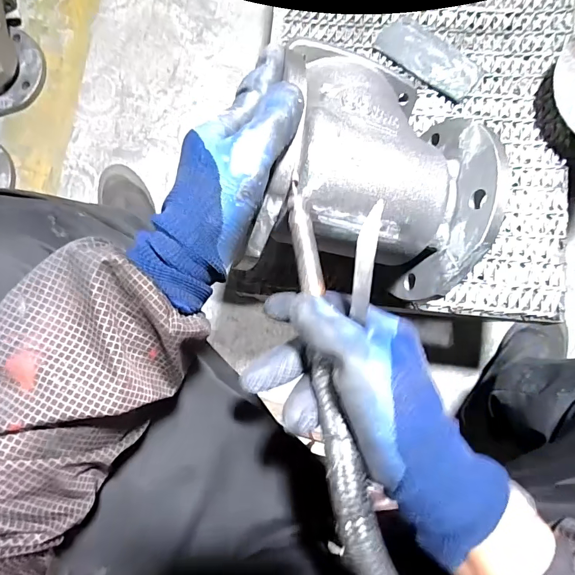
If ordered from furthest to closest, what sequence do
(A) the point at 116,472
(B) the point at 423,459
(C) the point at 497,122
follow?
(C) the point at 497,122
(A) the point at 116,472
(B) the point at 423,459

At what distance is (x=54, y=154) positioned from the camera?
735 millimetres

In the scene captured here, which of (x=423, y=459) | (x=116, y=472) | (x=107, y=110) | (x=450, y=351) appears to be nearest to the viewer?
(x=423, y=459)

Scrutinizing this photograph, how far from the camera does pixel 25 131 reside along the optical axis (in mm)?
745

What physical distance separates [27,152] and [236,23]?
1.523ft

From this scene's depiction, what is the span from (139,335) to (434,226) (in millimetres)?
255

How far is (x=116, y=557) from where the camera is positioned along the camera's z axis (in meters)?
0.27

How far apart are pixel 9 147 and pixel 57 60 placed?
19.0 cm

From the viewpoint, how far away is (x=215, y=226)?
22.3cm

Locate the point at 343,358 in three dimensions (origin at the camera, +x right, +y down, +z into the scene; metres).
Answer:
(0.030, 0.038, 0.207)

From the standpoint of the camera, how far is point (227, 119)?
0.25 m

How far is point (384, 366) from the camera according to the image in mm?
202

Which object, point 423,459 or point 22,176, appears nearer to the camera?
point 423,459

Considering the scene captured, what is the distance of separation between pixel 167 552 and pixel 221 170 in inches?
10.18

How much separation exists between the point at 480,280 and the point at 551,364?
0.404 ft

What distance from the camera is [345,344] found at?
209 millimetres

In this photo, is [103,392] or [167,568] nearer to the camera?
[103,392]

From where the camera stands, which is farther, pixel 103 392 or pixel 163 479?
pixel 163 479

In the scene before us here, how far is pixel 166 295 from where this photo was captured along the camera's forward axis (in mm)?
219

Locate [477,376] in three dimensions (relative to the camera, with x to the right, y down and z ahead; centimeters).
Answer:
(31.9, 15.0, 65.6)

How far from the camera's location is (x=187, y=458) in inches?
11.29

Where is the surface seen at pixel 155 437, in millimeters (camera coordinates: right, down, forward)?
(-95, 109, 283)

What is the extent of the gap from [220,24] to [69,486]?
2.634 feet
